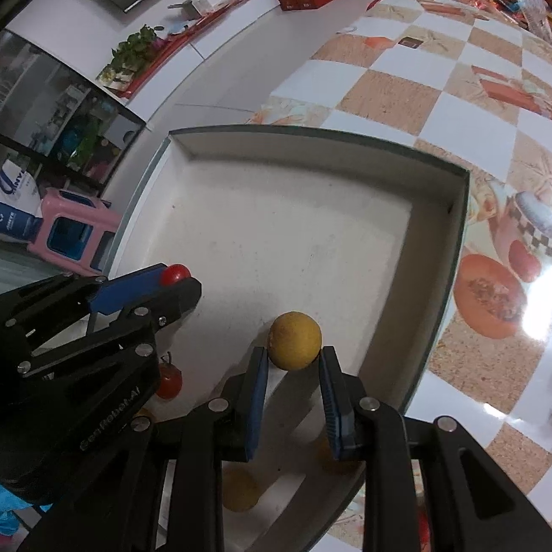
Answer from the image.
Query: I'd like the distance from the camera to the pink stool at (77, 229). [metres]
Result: Around 0.964 metres.
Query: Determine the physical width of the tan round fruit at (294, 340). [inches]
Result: roughly 0.9 inches
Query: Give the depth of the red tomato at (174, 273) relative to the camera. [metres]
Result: Depth: 0.146 metres.
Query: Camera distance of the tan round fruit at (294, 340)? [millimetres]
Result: It's 110 millimetres away.
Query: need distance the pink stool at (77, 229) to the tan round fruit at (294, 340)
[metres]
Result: Around 1.419 metres.
